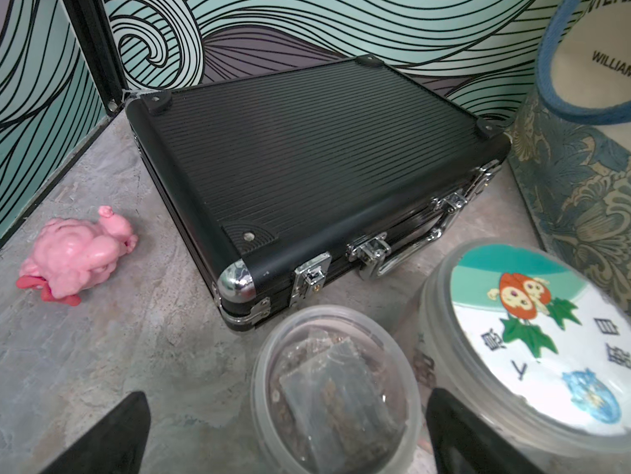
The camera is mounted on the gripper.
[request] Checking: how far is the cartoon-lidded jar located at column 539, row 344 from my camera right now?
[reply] 4.4 inches
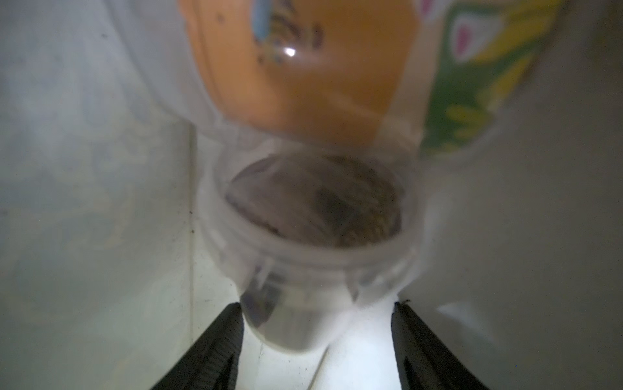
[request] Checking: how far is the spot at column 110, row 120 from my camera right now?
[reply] 3.0 inches
